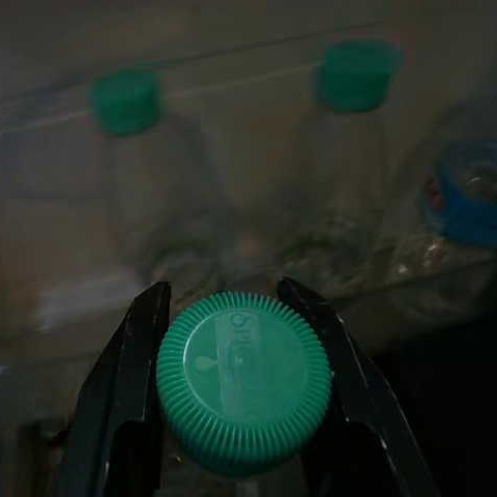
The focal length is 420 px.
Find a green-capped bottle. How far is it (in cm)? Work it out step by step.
Pixel: (243, 378)
Edge pixels: (196, 303), (289, 455)
Size in the image = sqrt((289 - 196)**2 + (455 - 303)**2) = 178 px
Actual size ~ 2.9 cm
Depth = focal length * actual size / size in the image = 420 * 2.9 / 178 = 6.8 cm
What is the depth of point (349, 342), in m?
0.084
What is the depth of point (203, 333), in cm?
7.4
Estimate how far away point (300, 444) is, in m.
0.067
